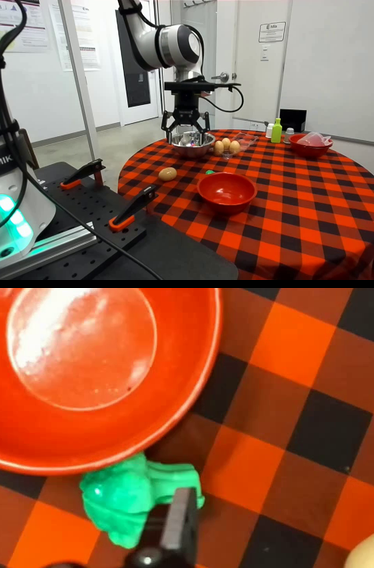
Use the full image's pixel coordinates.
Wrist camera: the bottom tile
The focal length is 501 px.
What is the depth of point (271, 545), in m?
0.292
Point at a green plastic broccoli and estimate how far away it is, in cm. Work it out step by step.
Location: (118, 496)
Opposite edges: (88, 518), (199, 476)
Apparent size = √((199 - 88)² + (518 - 476)²) = 119 px
Physical size ≈ 6.1 cm
Depth = focal length · physical size / apparent size = 501 · 6.1 / 119 = 25.7 cm
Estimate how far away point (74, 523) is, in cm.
28.9
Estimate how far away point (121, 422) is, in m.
0.278
